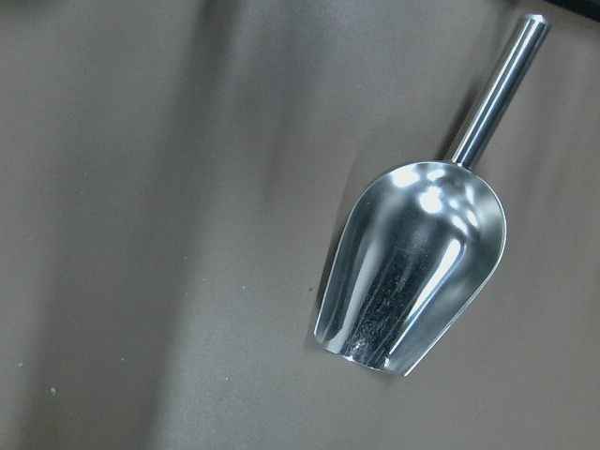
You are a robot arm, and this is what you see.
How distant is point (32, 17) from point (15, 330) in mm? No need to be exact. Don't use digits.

Two hundred millimetres

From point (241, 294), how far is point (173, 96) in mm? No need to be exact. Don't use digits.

One hundred thirty-eight millimetres

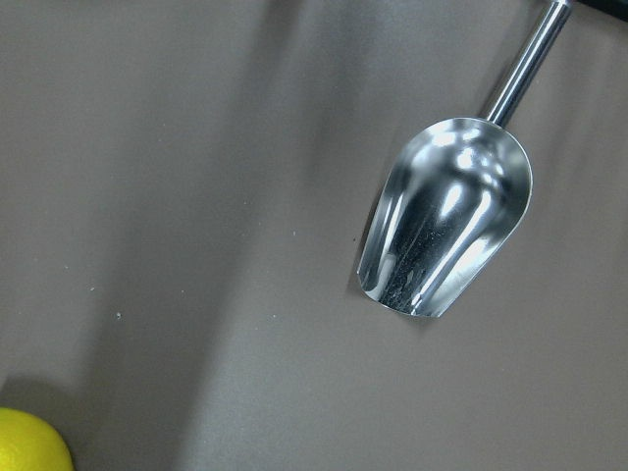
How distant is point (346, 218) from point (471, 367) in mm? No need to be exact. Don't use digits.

One hundred fifty-one millimetres

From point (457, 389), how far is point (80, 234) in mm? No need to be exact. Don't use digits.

Three hundred six millimetres

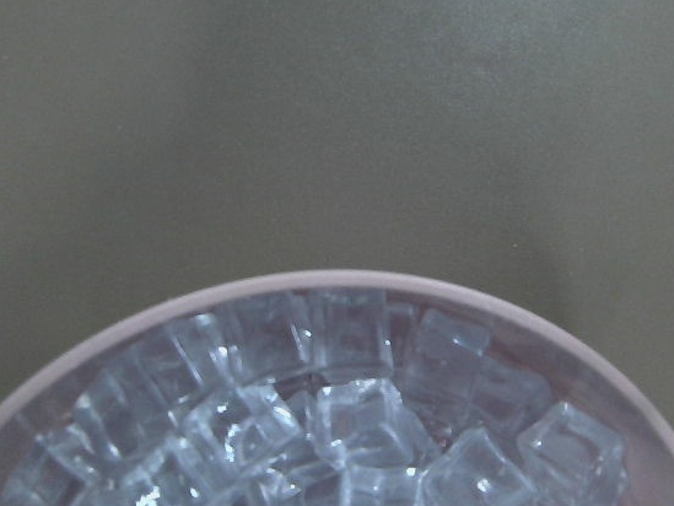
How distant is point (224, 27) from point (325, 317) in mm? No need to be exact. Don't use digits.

One hundred eighteen millimetres

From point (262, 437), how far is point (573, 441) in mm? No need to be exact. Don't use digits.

Eighty-seven millimetres

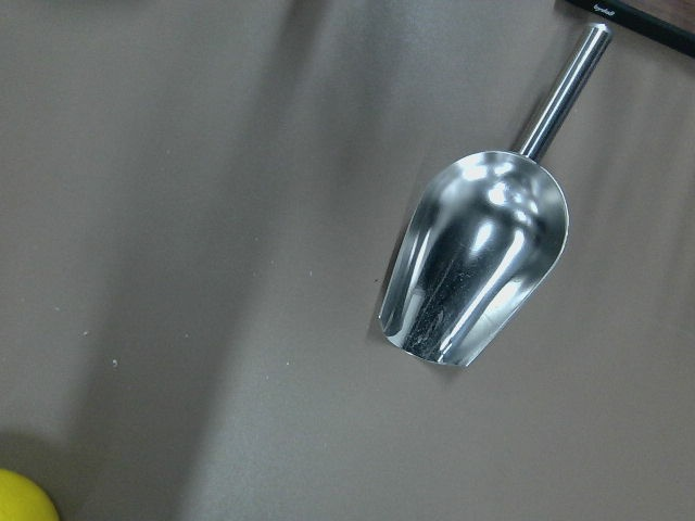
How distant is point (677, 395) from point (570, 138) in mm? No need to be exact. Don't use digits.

Two hundred five millimetres

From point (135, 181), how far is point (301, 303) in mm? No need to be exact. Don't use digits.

One hundred thirty-seven millimetres

